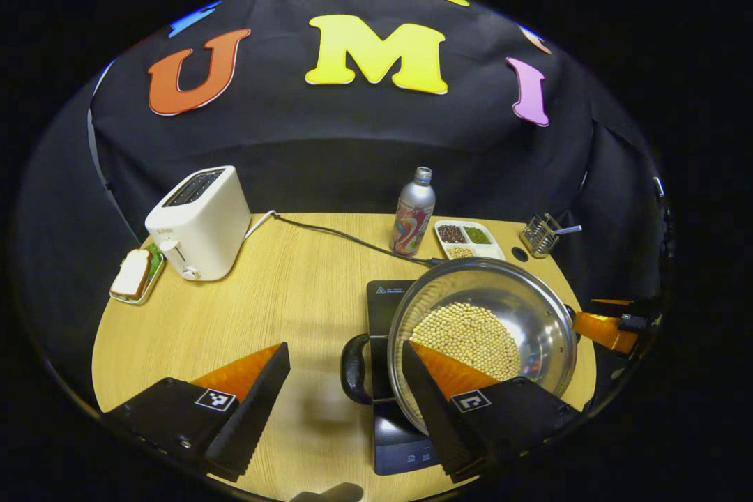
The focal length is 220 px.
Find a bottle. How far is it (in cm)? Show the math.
Position in the image: (413, 212)
Edges: (397, 206), (431, 216)
Span in the image = sqrt((431 - 397)**2 + (216 - 206)**2) = 35 px
Physical span ~ 4.8 cm
Distance from the camera = focal length * physical span / span in the image = 220 * 4.8 / 35 = 30.2 cm
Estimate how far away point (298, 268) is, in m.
0.33
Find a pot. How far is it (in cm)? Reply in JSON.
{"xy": [521, 307], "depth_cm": 22.9}
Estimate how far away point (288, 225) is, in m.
0.40
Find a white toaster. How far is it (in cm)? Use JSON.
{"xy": [199, 219], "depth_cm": 22.7}
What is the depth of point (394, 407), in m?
0.15
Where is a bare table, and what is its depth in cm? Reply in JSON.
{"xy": [298, 278], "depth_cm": 31.4}
